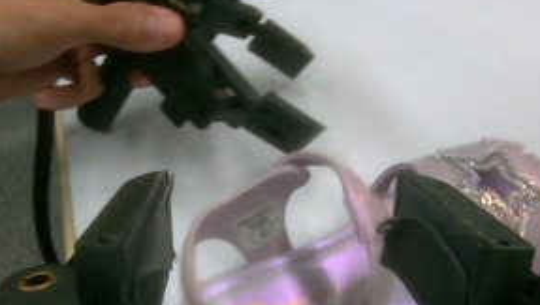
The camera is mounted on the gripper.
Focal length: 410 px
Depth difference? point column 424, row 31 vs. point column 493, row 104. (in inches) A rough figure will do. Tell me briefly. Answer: About 3 inches further away.
